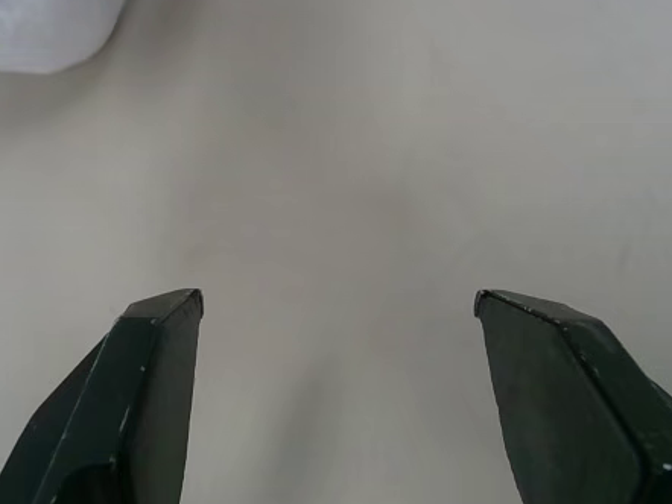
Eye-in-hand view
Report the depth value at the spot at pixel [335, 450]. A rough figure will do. About 13 cm.
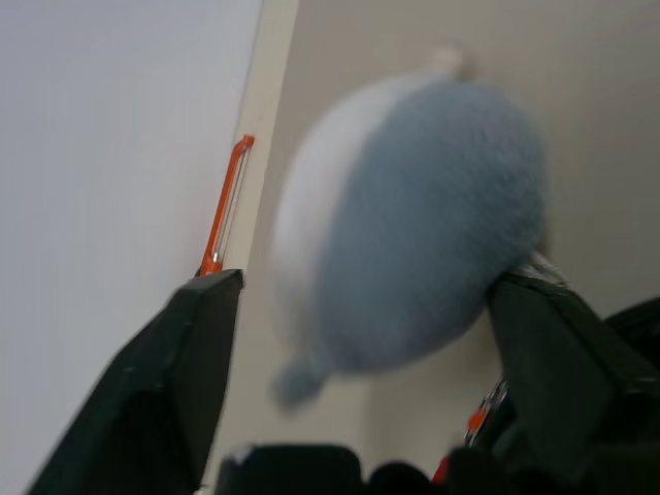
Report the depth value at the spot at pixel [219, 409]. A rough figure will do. About 8 cm.
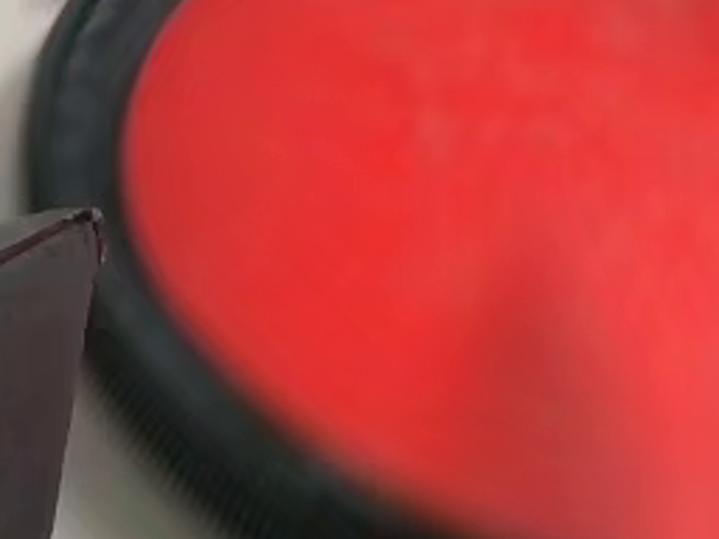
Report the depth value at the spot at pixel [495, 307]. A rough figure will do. About 15 cm.
